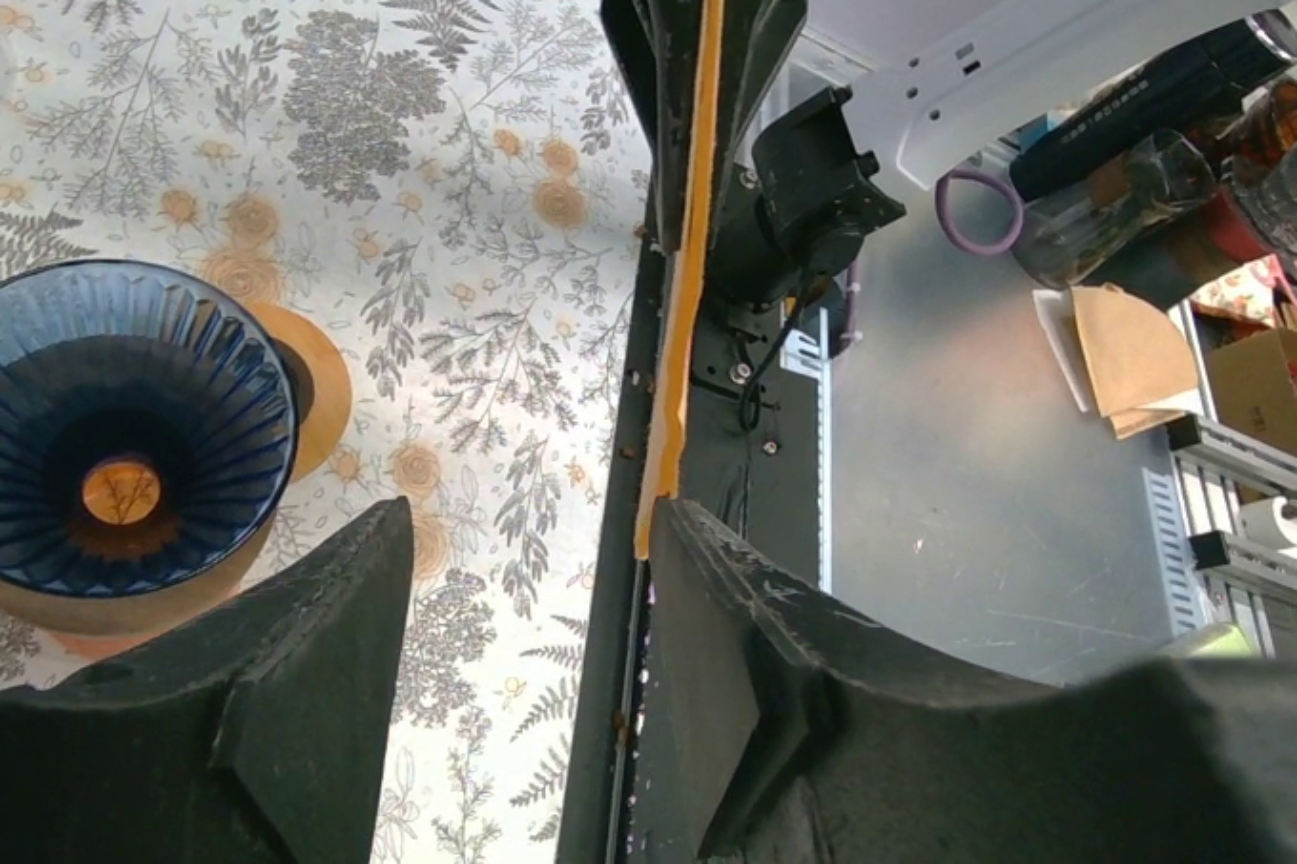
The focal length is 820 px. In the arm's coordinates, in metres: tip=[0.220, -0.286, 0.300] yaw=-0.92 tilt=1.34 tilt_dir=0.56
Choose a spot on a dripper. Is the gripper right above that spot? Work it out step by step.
Dripper: pixel (94, 426)
Where the gripper would land: (321, 697)
Error right in the picture: about -0.100 m
Error up in the picture: about 0.066 m
Picture right, in the arm's axes = (cos(yaw), sin(yaw)) = (cos(-0.92), sin(-0.92)) = (0.606, -0.796)
Picture up, in the arm's axes = (-sin(yaw), cos(yaw)) = (0.796, 0.606)
Move = error right * picture right + error up * picture up = -0.100 * (0.606, -0.796) + 0.066 * (0.796, 0.606) = (-0.008, 0.120) m
New position = tip + move = (0.220, -0.286) + (-0.008, 0.120) = (0.212, -0.166) m
Distance to move = sqrt((-0.008)^2 + 0.120^2) = 0.120 m
Lined up (within 0.02 m)? 0.120 >= 0.02, so no
